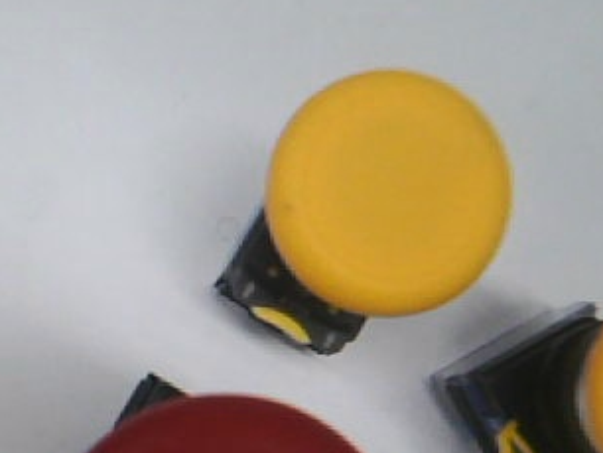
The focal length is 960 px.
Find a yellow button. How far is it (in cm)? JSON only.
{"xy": [389, 172], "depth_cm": 14.9}
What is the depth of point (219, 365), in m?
0.220
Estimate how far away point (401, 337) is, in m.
0.226
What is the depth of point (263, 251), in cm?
18.4
